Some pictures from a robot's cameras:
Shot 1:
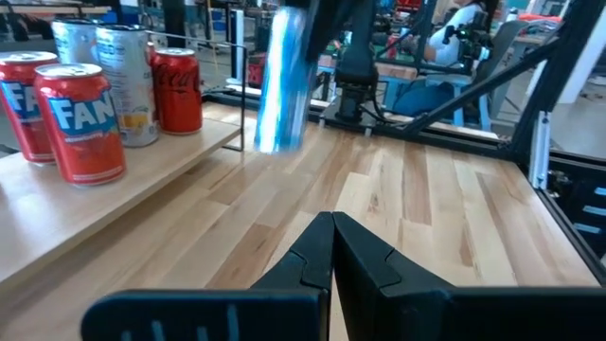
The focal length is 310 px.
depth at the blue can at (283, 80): 29.4 cm
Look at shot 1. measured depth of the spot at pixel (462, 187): 52.2 cm
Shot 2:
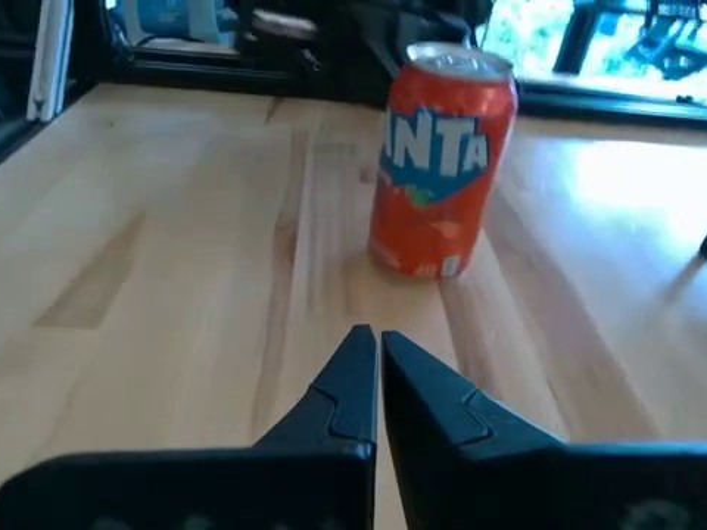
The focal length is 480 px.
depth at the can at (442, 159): 24.2 cm
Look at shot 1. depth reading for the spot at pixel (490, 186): 53.6 cm
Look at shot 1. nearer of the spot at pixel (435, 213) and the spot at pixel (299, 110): the spot at pixel (299, 110)
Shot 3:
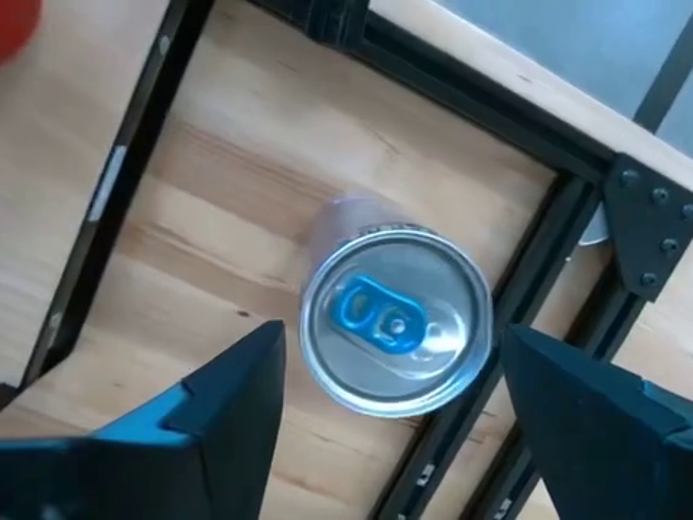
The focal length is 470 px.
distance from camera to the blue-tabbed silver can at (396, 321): 12.4 cm
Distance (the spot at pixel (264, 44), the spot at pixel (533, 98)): 14.1 cm
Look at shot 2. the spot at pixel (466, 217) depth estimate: 26.7 cm
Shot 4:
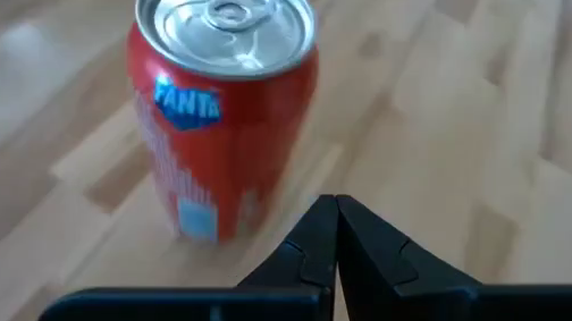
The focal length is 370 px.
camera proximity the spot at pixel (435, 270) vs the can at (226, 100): the spot at pixel (435, 270)
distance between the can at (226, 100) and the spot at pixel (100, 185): 13.1 cm
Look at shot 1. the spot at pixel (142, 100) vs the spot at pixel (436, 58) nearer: the spot at pixel (142, 100)
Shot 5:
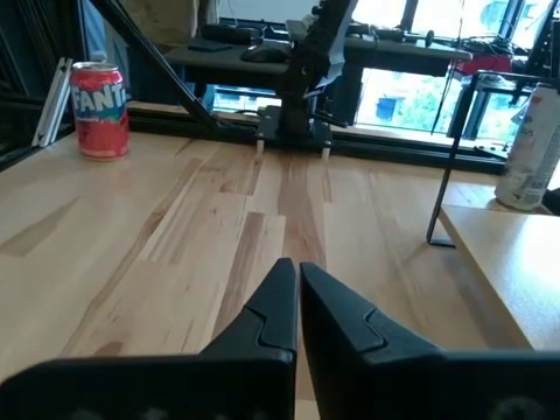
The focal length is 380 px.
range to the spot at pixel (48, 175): 46.4 cm
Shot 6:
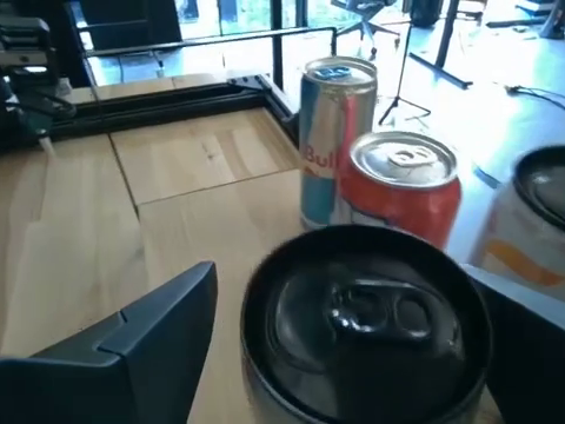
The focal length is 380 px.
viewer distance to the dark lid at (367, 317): 8.5 cm
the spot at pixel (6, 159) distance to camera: 51.1 cm
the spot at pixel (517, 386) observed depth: 7.4 cm
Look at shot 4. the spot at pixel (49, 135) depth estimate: 21.2 cm
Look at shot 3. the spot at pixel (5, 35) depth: 16.8 cm
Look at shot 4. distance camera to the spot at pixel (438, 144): 25.8 cm
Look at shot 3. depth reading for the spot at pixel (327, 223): 23.9 cm
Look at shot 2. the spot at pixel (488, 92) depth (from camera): 22.5 cm
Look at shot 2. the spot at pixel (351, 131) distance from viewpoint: 46.0 cm
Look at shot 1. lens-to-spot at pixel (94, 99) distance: 30.3 cm
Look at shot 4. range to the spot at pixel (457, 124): 27.1 cm
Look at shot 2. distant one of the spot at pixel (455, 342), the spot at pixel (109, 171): the spot at pixel (109, 171)
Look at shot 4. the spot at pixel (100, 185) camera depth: 20.4 cm
